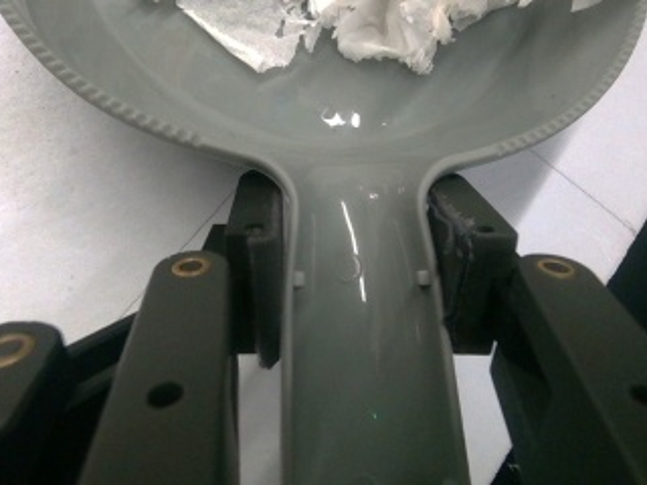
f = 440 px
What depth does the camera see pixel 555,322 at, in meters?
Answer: 0.065 m
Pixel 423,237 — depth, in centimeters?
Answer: 9.1 cm
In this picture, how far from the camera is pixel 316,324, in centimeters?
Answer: 8.7 cm
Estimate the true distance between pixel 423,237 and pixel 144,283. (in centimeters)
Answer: 7.5 cm
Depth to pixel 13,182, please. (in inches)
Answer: 4.7 in
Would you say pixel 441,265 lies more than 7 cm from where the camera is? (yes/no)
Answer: yes
